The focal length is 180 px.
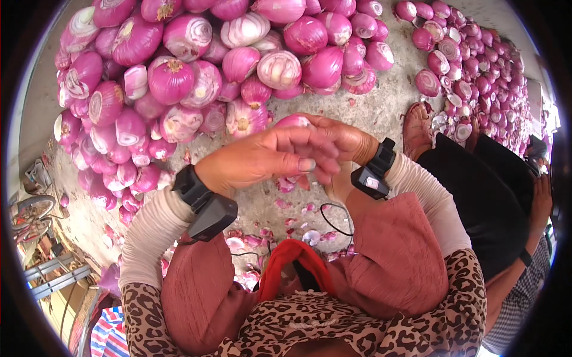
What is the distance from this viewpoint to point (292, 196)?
21.53 inches

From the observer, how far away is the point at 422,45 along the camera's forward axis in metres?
0.34

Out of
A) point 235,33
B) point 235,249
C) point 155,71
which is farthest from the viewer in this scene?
point 235,249

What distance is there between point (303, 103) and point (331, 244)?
0.51 meters

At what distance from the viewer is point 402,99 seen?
441 millimetres

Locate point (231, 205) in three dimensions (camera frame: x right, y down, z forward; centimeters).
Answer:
(-6.2, 3.5, 19.6)

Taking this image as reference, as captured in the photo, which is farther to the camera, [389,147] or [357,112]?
[357,112]

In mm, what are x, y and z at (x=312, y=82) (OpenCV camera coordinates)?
(48, -170, 309)

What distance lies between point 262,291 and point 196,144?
1.305ft

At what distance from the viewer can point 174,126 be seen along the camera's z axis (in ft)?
0.97

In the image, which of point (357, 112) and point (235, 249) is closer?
point (357, 112)

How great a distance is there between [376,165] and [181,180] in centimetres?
28.4

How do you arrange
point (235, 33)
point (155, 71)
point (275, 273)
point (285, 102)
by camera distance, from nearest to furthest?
point (155, 71) → point (235, 33) → point (275, 273) → point (285, 102)

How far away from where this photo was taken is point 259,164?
174mm

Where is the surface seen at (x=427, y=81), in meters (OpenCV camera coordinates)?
(0.409, -0.269, 0.364)

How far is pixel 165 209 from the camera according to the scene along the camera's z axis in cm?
19.0

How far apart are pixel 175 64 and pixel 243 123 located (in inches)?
8.07

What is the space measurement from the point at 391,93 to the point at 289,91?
323mm

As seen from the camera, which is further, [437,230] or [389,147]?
[389,147]

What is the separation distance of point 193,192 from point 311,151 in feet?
0.49

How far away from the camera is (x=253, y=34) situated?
0.23 meters

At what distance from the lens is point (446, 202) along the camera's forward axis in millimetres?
218

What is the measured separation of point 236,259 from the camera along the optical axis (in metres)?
0.66
